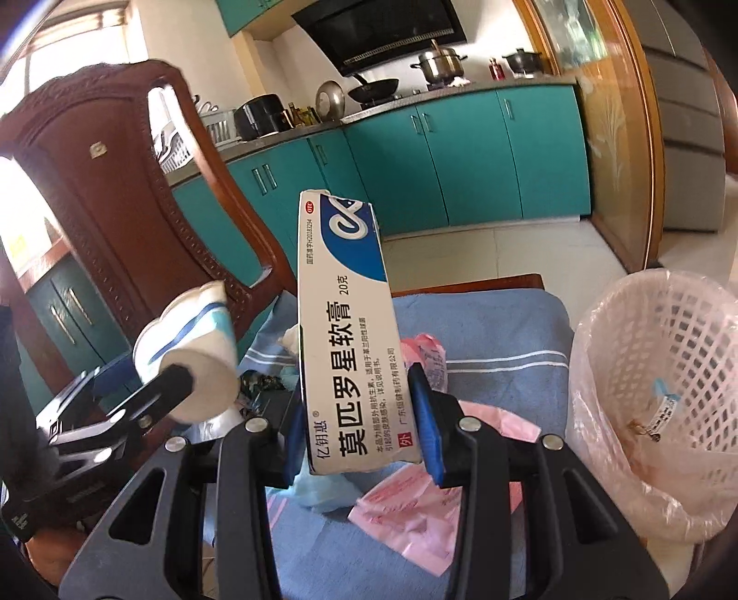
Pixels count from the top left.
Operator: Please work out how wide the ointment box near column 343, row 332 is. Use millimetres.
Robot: 40 millimeters
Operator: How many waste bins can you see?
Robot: I can see one waste bin.
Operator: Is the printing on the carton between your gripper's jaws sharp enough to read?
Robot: Yes, the large printing on the carton is in focus and easy to read.
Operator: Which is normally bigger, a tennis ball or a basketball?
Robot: A basketball
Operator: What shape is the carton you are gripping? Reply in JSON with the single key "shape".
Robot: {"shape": "long rectangular box"}
